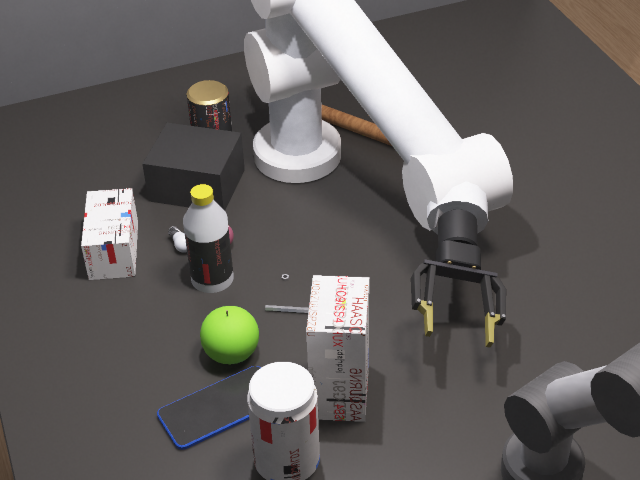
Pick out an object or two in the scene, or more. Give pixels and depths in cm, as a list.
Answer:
- box [110, 234]: 162.8 cm

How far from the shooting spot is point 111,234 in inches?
64.10

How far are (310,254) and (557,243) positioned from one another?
0.368 m

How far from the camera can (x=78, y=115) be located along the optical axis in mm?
1965

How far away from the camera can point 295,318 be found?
5.219ft

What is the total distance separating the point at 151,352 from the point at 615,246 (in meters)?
0.696

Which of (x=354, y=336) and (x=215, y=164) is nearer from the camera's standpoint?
(x=354, y=336)

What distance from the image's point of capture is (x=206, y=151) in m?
1.754

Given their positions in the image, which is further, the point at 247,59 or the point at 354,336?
the point at 247,59

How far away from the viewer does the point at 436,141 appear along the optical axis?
1.565 m

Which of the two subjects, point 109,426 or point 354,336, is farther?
point 109,426

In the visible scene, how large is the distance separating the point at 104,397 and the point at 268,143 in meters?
0.537

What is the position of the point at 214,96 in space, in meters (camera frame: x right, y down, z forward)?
(-0.166, -0.225, 1.785)

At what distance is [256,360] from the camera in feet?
5.033

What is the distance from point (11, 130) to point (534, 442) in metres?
1.090

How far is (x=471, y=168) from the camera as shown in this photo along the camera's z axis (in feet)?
5.100

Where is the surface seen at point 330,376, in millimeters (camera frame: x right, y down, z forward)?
(13, 168, 1397)

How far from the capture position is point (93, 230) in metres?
1.636
